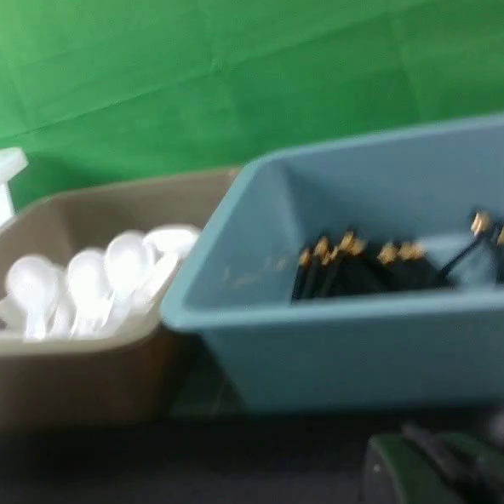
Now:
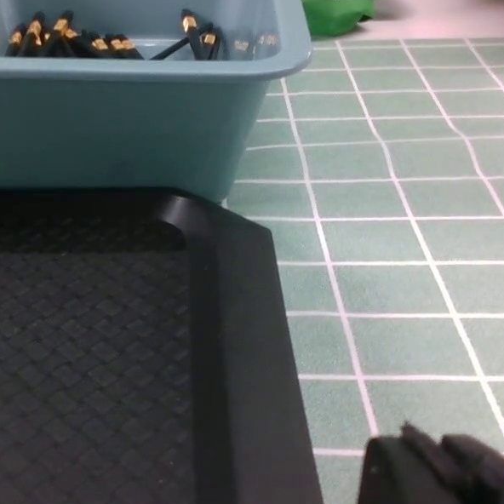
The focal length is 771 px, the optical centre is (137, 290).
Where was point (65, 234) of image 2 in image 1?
hidden
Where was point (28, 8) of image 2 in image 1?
[311, 225]
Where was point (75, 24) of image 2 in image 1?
[360, 235]
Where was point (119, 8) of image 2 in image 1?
[401, 214]
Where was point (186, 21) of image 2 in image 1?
[477, 221]
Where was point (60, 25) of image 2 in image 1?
[347, 240]
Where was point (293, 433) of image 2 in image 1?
out of view
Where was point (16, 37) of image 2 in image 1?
[304, 258]
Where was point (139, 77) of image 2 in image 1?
[447, 306]
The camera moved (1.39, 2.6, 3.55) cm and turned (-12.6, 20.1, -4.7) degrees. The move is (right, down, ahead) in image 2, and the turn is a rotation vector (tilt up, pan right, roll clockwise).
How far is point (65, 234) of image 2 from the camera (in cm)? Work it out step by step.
Match in image 1: hidden, so can't triangulate
Depth by eye ≈ 40.7 cm
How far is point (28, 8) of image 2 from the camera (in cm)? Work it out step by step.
Match in image 1: (311, 225)
Lens distortion: small
Corrected for the turn = (311, 225) rotated by (12.6, -20.1, 4.7) degrees = (50, 53)
Shift in y = 53 - 8 = 45 px
Pixels from centre = 53 - 290 = -237 px
Depth = (focal length × move down - pixels from centre × move ahead) / shift = (771 × 2.6 - (-237) × 3.55) / 45 = (2004.6 - (-841.35)) / 45 = 2845.95 / 45 = 63.2 cm
